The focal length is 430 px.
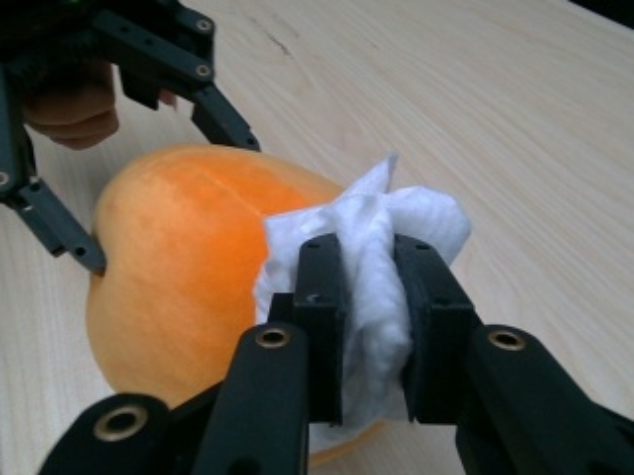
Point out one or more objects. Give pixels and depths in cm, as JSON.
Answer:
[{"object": "bunched white wipe", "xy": [377, 268], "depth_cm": 9.0}, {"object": "orange plush", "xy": [187, 268], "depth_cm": 12.1}]

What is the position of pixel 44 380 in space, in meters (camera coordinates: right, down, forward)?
(-0.130, 0.069, 0.205)

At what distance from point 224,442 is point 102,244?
126 mm

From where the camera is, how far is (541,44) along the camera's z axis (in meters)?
0.416

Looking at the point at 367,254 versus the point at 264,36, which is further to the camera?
the point at 264,36

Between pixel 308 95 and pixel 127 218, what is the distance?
0.247 meters

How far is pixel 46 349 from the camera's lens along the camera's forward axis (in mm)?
215

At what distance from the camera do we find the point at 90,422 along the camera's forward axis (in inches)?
2.14

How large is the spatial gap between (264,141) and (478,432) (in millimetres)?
281

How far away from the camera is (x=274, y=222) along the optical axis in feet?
0.374

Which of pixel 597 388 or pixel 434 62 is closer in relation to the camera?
pixel 597 388

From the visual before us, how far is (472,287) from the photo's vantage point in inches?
9.35

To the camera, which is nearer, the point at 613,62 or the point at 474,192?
the point at 474,192

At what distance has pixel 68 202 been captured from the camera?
281 mm

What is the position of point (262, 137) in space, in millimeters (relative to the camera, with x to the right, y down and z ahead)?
(-41, -75, 324)

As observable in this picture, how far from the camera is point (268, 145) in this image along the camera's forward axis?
317 millimetres

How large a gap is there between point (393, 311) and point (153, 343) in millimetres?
76

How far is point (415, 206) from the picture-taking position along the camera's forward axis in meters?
0.116
